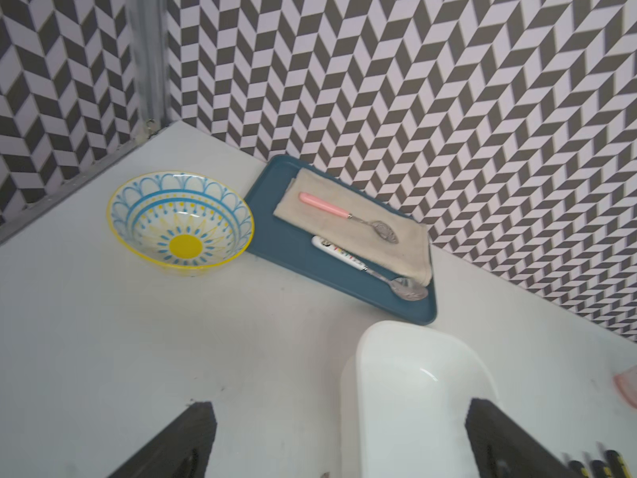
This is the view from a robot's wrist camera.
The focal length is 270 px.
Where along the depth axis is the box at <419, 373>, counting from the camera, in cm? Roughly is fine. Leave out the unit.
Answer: 32
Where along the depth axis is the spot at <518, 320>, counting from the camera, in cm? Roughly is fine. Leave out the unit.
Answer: 50
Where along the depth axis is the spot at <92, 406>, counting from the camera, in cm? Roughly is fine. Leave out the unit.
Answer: 20
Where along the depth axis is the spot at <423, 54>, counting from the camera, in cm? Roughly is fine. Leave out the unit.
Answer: 37
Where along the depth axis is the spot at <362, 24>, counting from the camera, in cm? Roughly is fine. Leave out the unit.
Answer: 36
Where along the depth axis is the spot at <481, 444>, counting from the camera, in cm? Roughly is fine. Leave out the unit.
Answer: 8
